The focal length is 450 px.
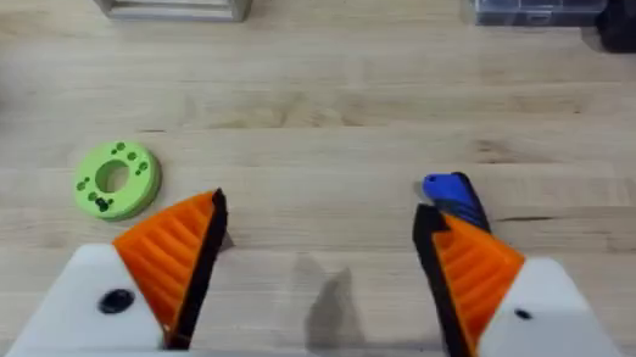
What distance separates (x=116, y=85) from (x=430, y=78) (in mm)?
369

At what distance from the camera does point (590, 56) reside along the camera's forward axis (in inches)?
19.06

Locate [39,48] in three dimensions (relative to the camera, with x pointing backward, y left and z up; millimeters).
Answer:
(-570, 357, 167)

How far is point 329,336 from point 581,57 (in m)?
0.40

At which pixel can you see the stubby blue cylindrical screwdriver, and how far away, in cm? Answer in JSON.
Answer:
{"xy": [453, 196], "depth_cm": 40.7}

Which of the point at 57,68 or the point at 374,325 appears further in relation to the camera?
the point at 57,68

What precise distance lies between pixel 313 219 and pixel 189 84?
8.83 inches

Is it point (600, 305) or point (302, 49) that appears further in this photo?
point (302, 49)

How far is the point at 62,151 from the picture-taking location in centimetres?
50.9

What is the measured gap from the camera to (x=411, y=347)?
39.7cm

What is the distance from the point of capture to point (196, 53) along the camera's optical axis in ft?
1.77

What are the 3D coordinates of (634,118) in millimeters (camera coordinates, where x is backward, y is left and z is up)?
(-453, -320, 61)

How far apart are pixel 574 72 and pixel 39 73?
625 millimetres

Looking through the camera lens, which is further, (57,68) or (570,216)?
(57,68)

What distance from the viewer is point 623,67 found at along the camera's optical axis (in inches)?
18.73

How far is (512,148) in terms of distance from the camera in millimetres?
456

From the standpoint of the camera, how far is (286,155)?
47.8 centimetres

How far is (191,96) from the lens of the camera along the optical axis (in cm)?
51.8
